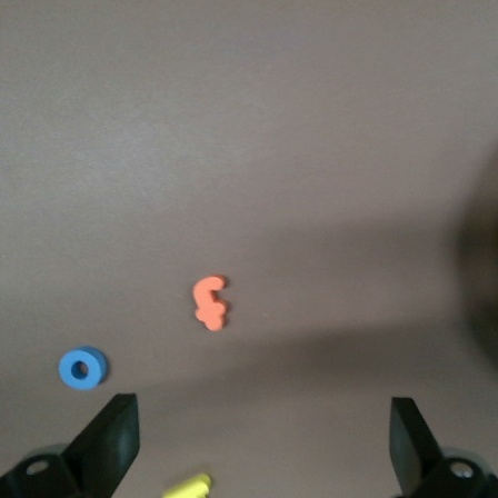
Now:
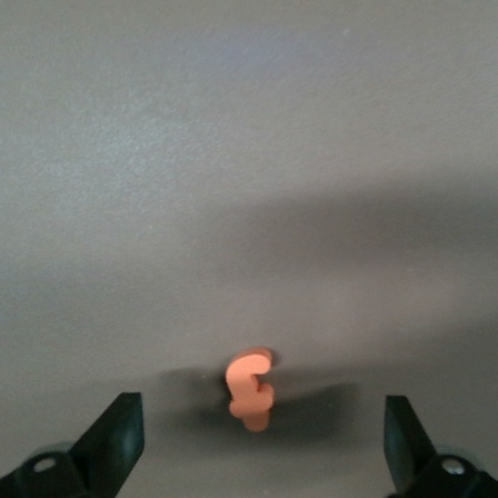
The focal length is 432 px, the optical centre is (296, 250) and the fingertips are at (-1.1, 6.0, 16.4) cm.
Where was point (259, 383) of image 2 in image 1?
[215, 297]
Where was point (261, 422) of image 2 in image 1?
[217, 324]
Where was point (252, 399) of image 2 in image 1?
[211, 308]
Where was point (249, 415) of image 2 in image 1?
[209, 318]
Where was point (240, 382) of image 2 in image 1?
[202, 296]
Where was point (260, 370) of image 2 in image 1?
[216, 288]
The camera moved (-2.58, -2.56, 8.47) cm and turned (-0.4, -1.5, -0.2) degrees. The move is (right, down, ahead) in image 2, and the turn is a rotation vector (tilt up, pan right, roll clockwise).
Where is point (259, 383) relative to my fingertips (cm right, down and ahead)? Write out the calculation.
In image 1: (215, 297)
Lens distortion: small
With the camera's turn undone = (215, 297) rotated by (0.4, 1.5, 0.2) degrees = (227, 293)
Parallax in y = 293 − 383 = -90 px
Pixels from centre = 293 − 250 = 43 px
Depth = (focal length × move down − pixels from centre × move ahead) ÷ parallax = (432 × (-2.56) − 43 × 8.47) ÷ (-90) = (-1105.92 − 364.21) ÷ (-90) = -1470.13 ÷ (-90) = 16.3 cm
Right of the camera = (x − centre x) × depth ÷ focal length = (259 − 296) × 16.3 ÷ 432 = -1.4 cm
Down from the camera = (y − centre y) × depth ÷ focal length = (383 − 250) × 16.3 ÷ 432 = 5.0 cm
Offset = (right, down, depth) − fingertips = (-1.4, 5.0, 16.3) − (-1.1, 6.0, 16.4) = (-0.3, -1.0, -0.1) cm
Is that point where the fingertips would close? yes
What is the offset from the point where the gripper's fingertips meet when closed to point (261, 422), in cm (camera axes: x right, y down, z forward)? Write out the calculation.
In image 1: (217, 324)
Lens distortion: small
With the camera's turn undone = (217, 324) rotated by (0.4, 1.5, 0.2) degrees = (228, 320)
Parallax in y = 320 − 422 = -102 px
Pixels from centre = 320 − 250 = 70 px
Depth = (focal length × move down − pixels from centre × move ahead) ÷ parallax = (432 × (-2.56) − 70 × 8.47) ÷ (-102) = (-1105.92 − 592.9) ÷ (-102) = -1698.82 ÷ (-102) = 16.7 cm
Right of the camera = (x − centre x) × depth ÷ focal length = (261 − 296) × 16.7 ÷ 432 = -1.4 cm
Down from the camera = (y − centre y) × depth ÷ focal length = (422 − 250) × 16.7 ÷ 432 = 6.6 cm
Offset = (right, down, depth) − fingertips = (-1.4, 6.6, 16.7) − (-1.1, 6.0, 16.4) = (-0.3, 0.6, 0.3) cm
Is that point where the fingertips would close? yes
